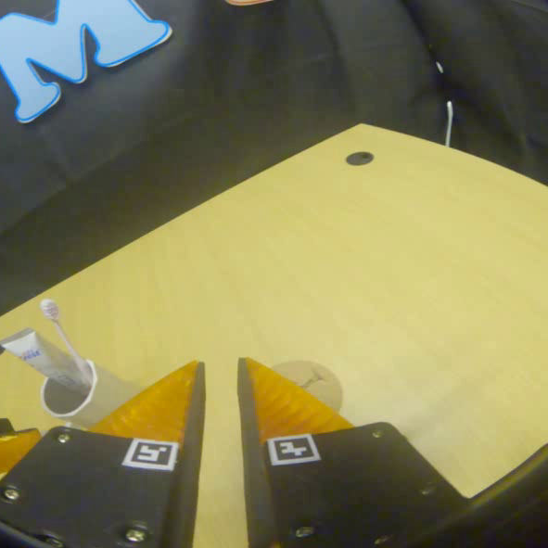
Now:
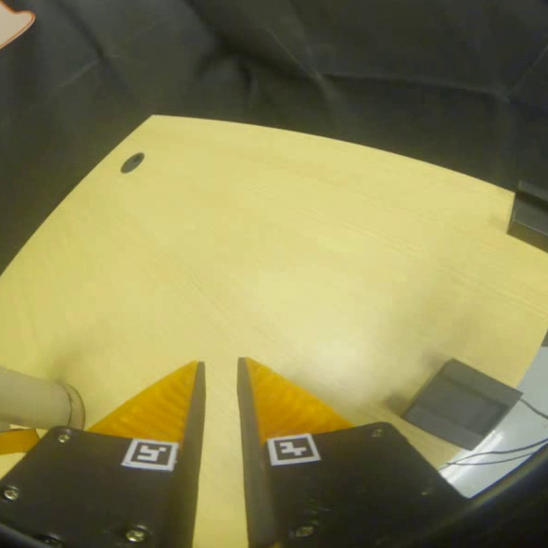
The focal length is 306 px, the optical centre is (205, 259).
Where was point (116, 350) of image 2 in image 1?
[388, 320]
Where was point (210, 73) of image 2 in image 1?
[423, 105]
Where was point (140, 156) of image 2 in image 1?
[367, 155]
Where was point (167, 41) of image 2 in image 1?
[395, 61]
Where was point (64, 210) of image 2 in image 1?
[267, 181]
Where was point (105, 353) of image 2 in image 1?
[371, 322]
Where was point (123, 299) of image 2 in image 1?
[392, 272]
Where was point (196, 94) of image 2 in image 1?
[405, 117]
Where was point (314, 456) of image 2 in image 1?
on the gripper
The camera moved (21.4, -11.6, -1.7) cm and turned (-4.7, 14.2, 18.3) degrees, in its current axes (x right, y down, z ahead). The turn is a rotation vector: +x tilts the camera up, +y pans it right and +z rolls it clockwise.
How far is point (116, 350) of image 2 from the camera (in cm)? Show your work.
Same point in image 1: (388, 320)
Lens distortion: too large to triangulate
Depth ≈ 30.7 cm
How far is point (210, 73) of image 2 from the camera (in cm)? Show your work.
Same point in image 1: (423, 105)
Lens distortion: too large to triangulate
Depth ≈ 57.9 cm
